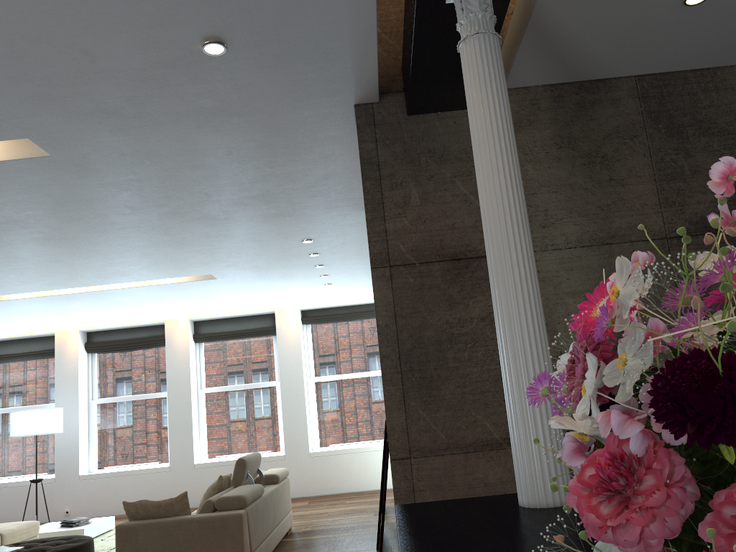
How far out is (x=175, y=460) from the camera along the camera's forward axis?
33.3 feet

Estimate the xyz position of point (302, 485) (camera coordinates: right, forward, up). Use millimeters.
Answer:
(-1033, 10009, -3290)

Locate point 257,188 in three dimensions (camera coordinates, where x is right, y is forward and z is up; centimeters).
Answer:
(-84, 484, 66)

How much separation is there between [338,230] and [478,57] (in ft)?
12.9

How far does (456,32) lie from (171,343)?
876cm

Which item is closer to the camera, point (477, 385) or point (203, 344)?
point (477, 385)

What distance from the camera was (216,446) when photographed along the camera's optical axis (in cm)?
1049

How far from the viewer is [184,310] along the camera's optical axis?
969 centimetres

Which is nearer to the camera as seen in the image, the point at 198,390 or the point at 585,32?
the point at 585,32

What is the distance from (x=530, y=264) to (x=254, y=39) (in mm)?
1676

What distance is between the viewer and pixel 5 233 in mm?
5312

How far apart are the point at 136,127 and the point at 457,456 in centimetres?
256

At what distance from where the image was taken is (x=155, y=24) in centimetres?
274

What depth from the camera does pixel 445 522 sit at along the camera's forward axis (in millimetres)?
1929

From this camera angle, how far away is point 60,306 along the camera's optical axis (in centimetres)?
850

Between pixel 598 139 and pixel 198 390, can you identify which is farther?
pixel 198 390

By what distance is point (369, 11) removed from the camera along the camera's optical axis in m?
2.81

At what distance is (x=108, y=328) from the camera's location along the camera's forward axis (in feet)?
35.2

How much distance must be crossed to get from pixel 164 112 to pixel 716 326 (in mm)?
3413

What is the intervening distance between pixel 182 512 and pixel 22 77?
140 inches

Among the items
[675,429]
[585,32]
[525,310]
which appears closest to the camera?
[675,429]

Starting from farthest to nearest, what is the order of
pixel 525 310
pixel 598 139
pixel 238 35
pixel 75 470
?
pixel 75 470 > pixel 598 139 > pixel 238 35 > pixel 525 310

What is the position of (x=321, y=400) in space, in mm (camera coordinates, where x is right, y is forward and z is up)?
(-770, 10592, -2072)
